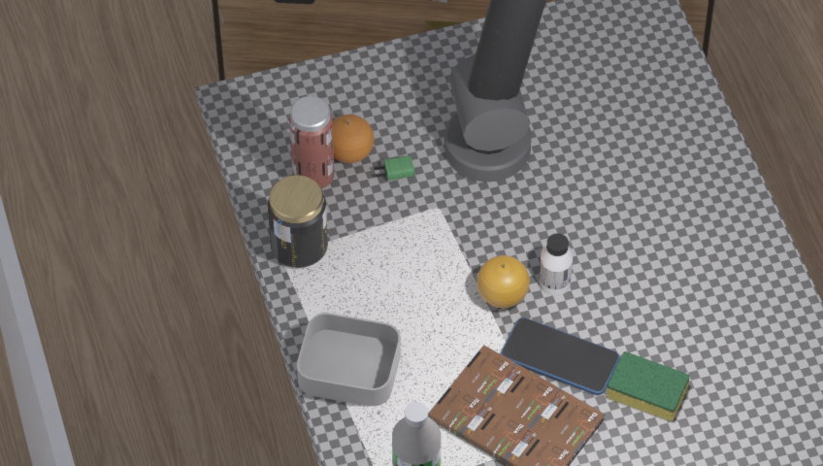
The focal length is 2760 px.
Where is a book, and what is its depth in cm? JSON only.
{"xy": [515, 414], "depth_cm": 372.0}
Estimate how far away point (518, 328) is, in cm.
380.5
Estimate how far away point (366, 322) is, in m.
3.777
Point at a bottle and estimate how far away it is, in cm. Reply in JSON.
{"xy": [556, 265], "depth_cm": 379.0}
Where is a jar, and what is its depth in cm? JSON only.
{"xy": [297, 221], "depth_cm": 378.5}
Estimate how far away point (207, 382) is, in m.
4.743
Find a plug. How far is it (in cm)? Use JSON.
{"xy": [397, 168], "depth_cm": 395.4}
